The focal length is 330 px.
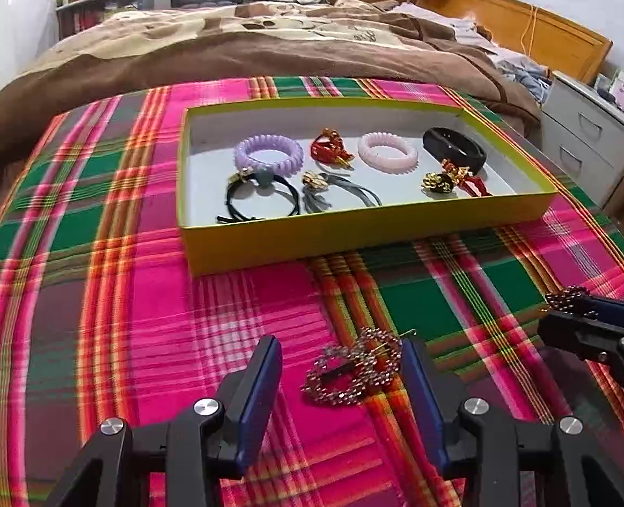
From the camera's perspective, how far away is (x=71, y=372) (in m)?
0.12

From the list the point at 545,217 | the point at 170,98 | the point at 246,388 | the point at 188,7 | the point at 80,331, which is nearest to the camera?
the point at 246,388

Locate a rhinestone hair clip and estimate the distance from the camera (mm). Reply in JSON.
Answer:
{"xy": [353, 371], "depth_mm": 135}

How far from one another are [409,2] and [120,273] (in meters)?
2.32

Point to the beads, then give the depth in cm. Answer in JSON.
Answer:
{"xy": [567, 300], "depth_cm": 13.1}

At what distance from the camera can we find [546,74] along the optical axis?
1.00 metres

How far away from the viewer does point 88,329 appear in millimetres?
137

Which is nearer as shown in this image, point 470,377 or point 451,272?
point 470,377

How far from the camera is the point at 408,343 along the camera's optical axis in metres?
0.11

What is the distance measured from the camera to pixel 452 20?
4.570ft

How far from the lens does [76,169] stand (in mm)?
224

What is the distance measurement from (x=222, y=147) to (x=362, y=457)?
0.24m

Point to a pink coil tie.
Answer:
[388, 149]

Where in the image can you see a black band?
(455, 148)

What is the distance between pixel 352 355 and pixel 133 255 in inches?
5.27

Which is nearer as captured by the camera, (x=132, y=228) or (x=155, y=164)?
(x=132, y=228)

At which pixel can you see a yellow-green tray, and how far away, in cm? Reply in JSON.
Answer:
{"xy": [369, 226], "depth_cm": 17.6}

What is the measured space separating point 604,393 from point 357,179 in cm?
23.1

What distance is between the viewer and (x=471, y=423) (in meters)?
0.07

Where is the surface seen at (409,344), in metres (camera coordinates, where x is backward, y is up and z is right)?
(-0.108, -0.032, 0.033)

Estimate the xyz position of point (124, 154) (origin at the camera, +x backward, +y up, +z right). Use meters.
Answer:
(-0.243, 0.085, -0.164)

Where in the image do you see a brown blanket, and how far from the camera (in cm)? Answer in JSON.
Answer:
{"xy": [240, 49], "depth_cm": 66.9}

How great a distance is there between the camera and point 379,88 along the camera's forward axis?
400mm
